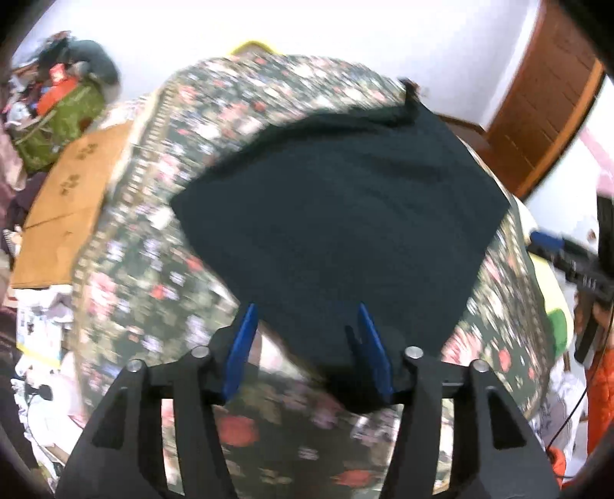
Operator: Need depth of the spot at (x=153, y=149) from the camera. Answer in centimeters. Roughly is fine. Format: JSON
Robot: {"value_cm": 35}
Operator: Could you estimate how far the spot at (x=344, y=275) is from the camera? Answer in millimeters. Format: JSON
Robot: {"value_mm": 188}
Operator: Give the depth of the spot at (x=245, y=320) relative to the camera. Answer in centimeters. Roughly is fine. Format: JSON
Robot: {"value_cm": 10}
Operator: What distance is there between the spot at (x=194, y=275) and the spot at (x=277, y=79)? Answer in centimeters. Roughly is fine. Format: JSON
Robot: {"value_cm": 60}
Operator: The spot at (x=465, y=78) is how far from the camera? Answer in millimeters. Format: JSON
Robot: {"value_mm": 1241}
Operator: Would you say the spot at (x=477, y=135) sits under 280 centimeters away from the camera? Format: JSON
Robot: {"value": true}
